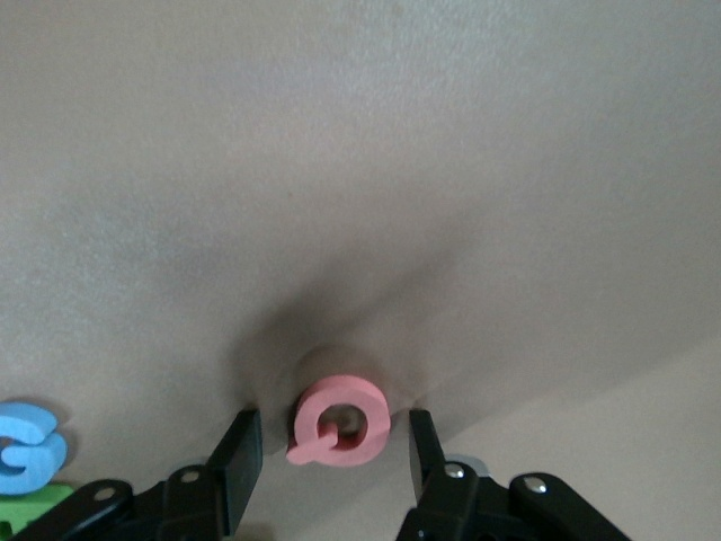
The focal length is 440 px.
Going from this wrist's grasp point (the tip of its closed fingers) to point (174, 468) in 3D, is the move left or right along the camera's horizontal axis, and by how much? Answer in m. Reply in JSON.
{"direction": "left", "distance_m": 0.058}

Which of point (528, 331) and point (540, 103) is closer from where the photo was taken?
point (540, 103)

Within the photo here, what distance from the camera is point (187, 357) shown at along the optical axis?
0.144 m

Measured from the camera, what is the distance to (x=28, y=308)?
137mm

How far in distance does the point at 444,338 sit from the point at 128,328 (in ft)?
0.340

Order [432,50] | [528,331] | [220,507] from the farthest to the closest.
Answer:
[528,331]
[432,50]
[220,507]

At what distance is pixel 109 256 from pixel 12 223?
0.094 ft

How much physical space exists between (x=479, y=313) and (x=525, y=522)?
0.207ft

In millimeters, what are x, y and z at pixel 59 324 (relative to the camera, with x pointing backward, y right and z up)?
(-139, -98, -17)

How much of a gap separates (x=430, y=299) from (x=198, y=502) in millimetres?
86

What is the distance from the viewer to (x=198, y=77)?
0.120 meters

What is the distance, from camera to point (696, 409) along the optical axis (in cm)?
16.0

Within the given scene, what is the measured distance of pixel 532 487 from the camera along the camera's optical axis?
10.3cm

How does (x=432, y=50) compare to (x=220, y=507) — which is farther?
(x=432, y=50)

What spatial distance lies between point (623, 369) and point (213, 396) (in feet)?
0.472

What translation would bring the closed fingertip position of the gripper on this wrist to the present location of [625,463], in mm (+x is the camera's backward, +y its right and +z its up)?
(-1, 111, -13)

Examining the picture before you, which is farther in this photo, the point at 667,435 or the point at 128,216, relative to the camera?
the point at 667,435

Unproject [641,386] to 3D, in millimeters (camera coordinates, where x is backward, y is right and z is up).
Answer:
(-155, 100, -41)

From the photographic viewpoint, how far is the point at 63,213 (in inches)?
5.09

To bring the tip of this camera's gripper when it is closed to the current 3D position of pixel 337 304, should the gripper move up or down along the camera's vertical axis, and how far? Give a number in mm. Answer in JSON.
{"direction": "up", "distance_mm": 49}

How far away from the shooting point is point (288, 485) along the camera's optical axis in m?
0.161

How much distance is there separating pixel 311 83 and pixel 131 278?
8.1 centimetres

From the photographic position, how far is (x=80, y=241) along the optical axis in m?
0.132

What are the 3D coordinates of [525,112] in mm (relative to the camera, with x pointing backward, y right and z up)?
(-127, 48, 47)

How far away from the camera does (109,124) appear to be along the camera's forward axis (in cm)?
12.3

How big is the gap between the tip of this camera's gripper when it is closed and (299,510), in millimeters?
33

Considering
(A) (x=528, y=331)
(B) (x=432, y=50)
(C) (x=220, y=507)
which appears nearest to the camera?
(C) (x=220, y=507)
